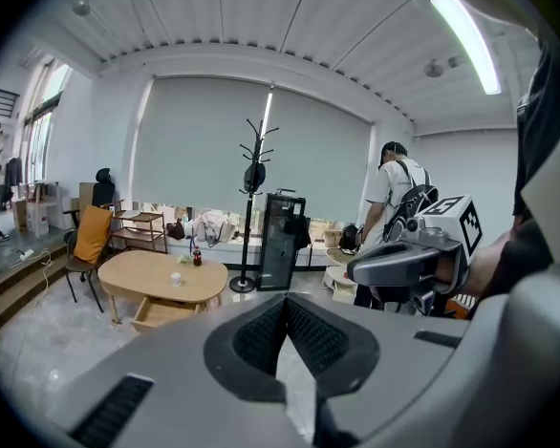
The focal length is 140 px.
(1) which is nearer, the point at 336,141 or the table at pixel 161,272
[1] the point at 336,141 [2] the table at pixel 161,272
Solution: 2
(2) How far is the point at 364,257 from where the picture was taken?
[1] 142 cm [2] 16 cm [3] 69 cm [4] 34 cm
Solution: 2
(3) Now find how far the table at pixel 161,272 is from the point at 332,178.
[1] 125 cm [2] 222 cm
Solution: 2
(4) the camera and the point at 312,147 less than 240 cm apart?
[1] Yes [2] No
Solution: 1
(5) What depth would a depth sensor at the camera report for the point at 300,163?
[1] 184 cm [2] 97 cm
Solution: 1
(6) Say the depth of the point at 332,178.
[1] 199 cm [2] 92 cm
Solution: 1
